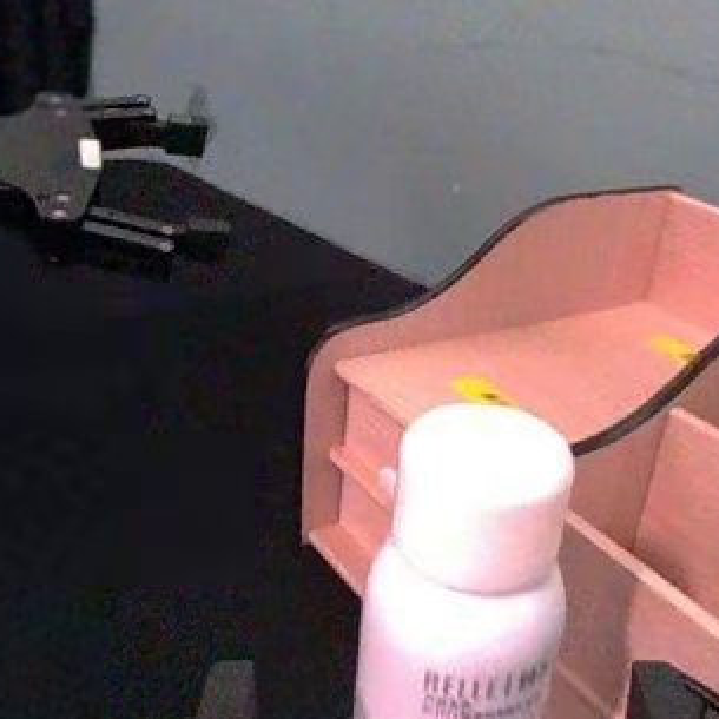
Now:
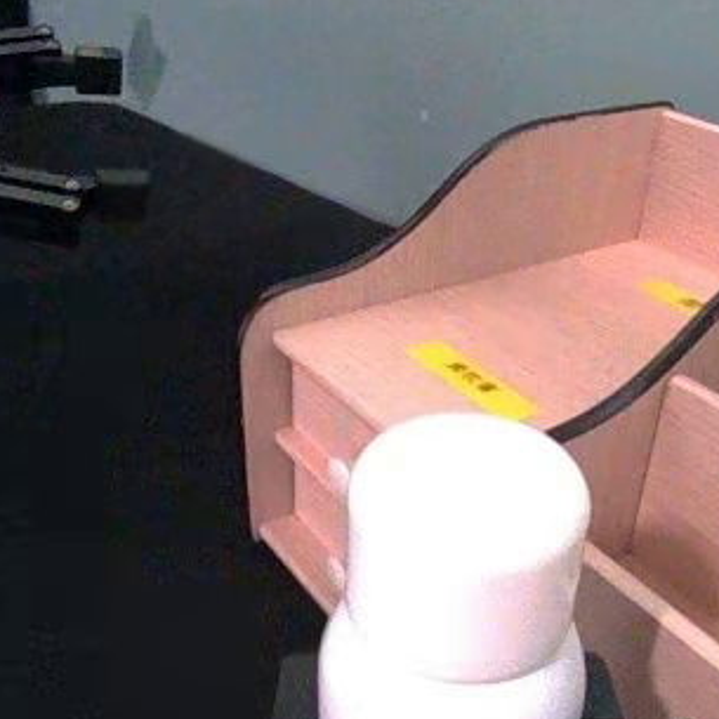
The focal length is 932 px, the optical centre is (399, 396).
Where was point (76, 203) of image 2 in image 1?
[171, 245]
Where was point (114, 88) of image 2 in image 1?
[197, 150]
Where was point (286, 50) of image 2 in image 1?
[332, 124]
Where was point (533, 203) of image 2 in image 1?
[557, 266]
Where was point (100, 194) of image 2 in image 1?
[190, 238]
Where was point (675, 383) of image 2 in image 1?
[673, 414]
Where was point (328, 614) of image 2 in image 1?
[368, 607]
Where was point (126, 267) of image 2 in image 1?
[182, 309]
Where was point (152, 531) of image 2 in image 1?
[214, 532]
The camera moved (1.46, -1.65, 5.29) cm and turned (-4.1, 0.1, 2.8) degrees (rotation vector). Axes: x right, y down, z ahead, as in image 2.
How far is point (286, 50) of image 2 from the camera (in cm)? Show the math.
Same point in image 1: (332, 124)
Lens distortion: small
Corrected for the turn = (332, 124) rotated by (4.1, -0.1, -2.8) degrees = (314, 54)
Disparity in x = 314 - 286 = 28 px
Pixels from centre = 314 - 399 = -85 px
Depth = (focal length * move right - pixels from centre * move ahead) / disparity = (932 * 1.46 - (-85) * 5.29) / 28 = (1360.72 - (-449.65)) / 28 = 1810.37 / 28 = 64.7 cm
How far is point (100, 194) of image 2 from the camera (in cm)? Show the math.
Same point in image 1: (190, 238)
Lens distortion: small
Corrected for the turn = (190, 238) rotated by (4.1, -0.1, -2.8) degrees = (176, 179)
Disparity in x = 176 - 100 = 76 px
Pixels from centre = 176 - 399 = -223 px
Depth = (focal length * move right - pixels from centre * move ahead) / disparity = (932 * 1.46 - (-223) * 5.29) / 76 = (1360.72 - (-1179.67)) / 76 = 2540.39 / 76 = 33.4 cm
